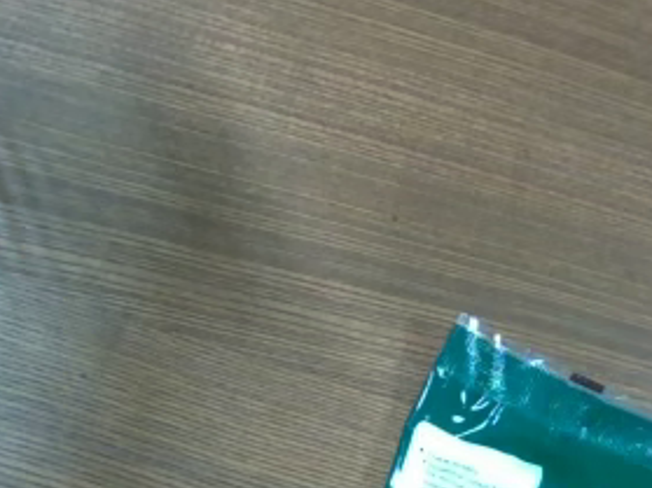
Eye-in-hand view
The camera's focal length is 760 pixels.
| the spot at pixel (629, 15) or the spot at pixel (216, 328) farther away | the spot at pixel (629, 15) |
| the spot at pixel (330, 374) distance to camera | 303 millimetres |
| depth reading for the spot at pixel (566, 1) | 383 millimetres |
